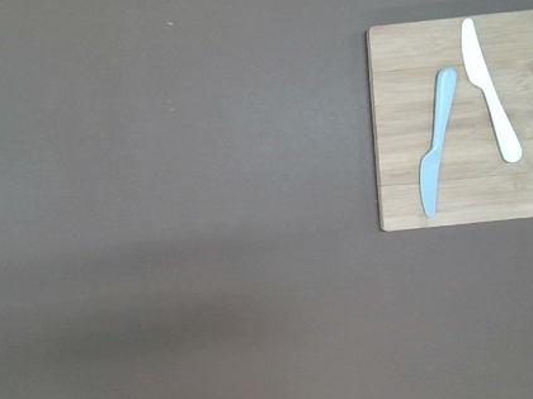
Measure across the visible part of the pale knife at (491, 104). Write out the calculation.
Real span ≈ 17.0 cm
Endpoints: (462, 27), (514, 162)
Apparent span = sqrt((514 - 462)^2 + (162 - 27)^2) = 145 px
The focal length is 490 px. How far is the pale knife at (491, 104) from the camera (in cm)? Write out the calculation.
Distance from the camera = focal length * real span / apparent span = 490 * 17.0 / 145 = 57.4 cm
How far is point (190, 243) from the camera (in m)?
0.607
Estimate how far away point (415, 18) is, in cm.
57.4
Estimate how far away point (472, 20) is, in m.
0.566
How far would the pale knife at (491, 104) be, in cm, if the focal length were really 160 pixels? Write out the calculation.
Distance from the camera = focal length * real span / apparent span = 160 * 17.0 / 145 = 18.8 cm
